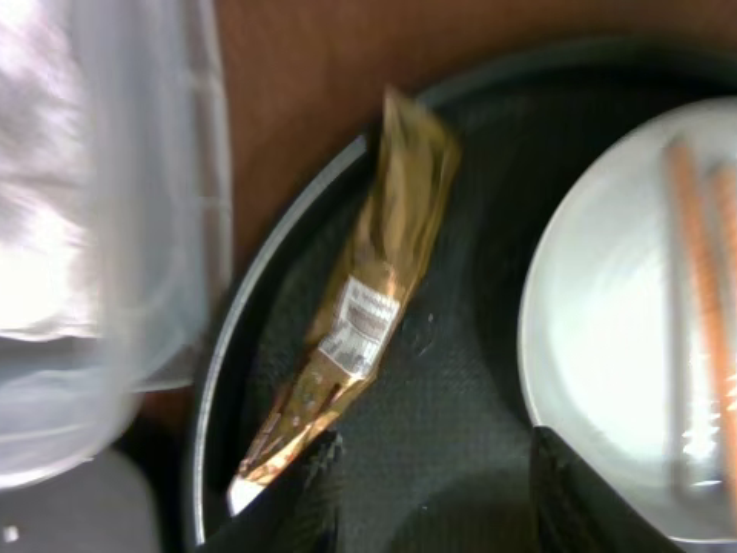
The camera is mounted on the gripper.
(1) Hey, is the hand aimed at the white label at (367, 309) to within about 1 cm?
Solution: no
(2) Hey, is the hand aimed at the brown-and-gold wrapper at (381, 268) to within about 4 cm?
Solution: yes
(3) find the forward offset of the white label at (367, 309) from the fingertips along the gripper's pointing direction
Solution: approximately 8.3 cm
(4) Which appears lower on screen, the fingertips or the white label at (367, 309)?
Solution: the fingertips
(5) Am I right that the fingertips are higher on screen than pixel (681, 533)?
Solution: yes
